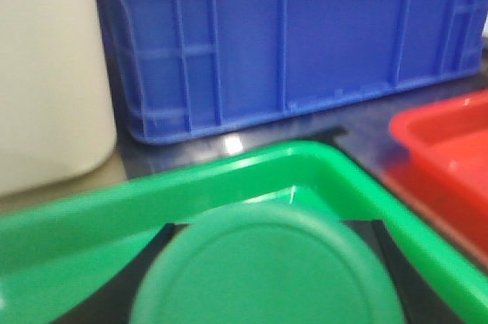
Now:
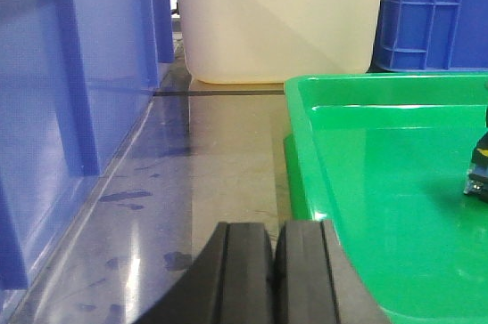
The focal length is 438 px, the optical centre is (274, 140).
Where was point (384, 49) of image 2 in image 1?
[132, 111]
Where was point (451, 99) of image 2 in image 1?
[222, 200]
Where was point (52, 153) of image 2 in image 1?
out of view
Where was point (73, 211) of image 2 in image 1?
out of view
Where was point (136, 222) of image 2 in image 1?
out of view
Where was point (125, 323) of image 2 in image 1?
out of view
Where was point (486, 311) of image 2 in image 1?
out of view
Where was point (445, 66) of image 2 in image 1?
[217, 120]
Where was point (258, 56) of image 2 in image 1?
out of view
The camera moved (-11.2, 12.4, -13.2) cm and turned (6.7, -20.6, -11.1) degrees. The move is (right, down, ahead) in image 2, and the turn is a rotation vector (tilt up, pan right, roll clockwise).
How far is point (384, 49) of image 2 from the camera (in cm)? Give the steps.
In image 1: (132, 111)
Lens distortion: small
Corrected for the turn = (132, 111) rotated by (-6.7, 20.6, 11.1) degrees = (296, 152)
Parallax in y = 152 - 49 = 103 px
Pixels from centre = 152 - 140 = 12 px
Depth = (focal length * move down - pixels from centre * move ahead) / parallax = (438 * 12.4 - 12 * (-13.2)) / 103 = (5431.2 - (-158.4)) / 103 = 5589.6 / 103 = 54.3 cm
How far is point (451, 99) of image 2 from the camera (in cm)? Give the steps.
In image 1: (222, 200)
Lens distortion: small
Corrected for the turn = (222, 200) rotated by (-6.7, 20.6, 11.1) degrees = (365, 259)
Parallax in y = 259 - 99 = 160 px
Pixels from centre = 259 - 140 = 119 px
Depth = (focal length * move down - pixels from centre * move ahead) / parallax = (438 * 12.4 - 119 * (-13.2)) / 160 = (5431.2 - (-1570.8)) / 160 = 7002 / 160 = 43.8 cm
